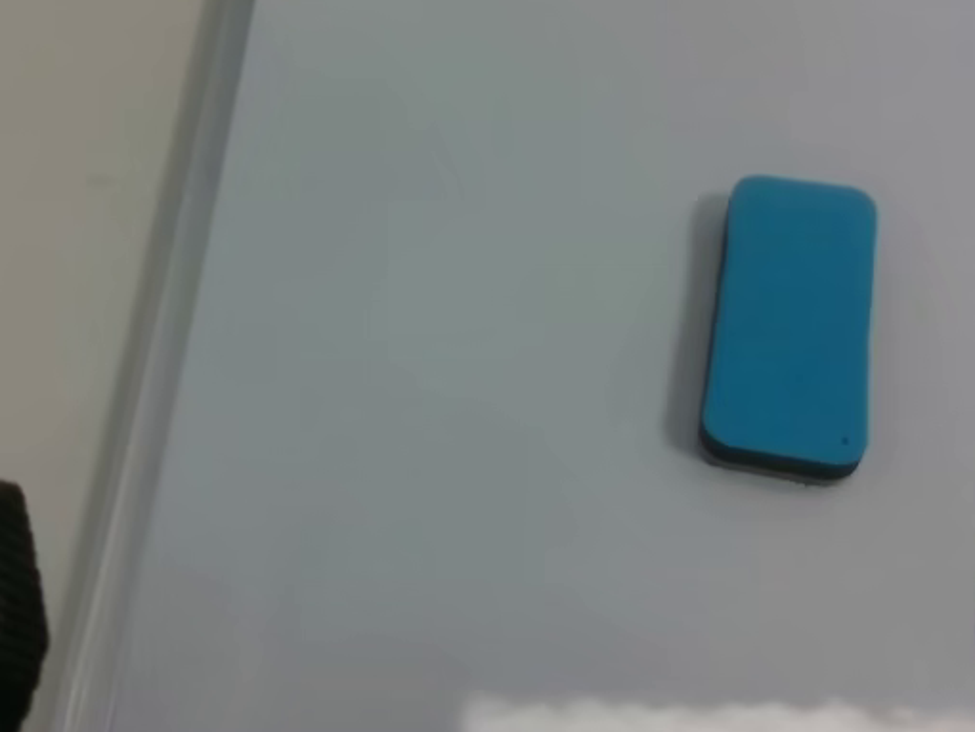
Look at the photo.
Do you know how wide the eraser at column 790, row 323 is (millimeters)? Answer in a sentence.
The true width of the eraser at column 790, row 323 is 51 millimeters.
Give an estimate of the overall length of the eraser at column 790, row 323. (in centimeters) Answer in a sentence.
The length of the eraser at column 790, row 323 is about 10.7 centimeters.
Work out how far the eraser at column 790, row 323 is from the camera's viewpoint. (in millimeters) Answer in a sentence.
The range from the camera to the eraser at column 790, row 323 is 396 millimeters.
